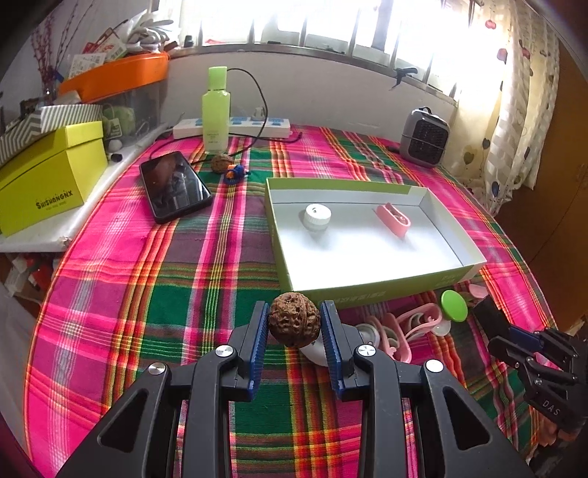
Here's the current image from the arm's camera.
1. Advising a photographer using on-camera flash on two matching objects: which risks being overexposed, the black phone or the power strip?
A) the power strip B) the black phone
B
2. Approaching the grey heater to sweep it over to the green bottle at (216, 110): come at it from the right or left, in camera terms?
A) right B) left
A
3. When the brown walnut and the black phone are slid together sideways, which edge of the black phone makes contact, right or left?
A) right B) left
A
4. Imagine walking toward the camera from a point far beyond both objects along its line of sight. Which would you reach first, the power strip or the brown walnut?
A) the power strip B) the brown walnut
A
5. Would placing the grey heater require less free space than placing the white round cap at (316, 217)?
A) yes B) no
B
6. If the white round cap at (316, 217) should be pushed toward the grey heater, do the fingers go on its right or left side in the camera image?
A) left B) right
A
